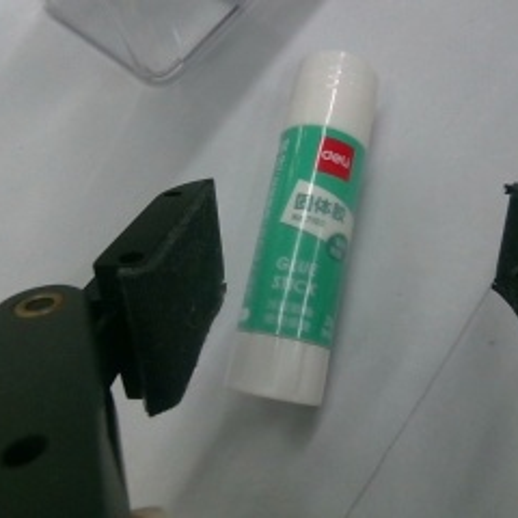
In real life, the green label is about 56 mm long.
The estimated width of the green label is 23 mm.
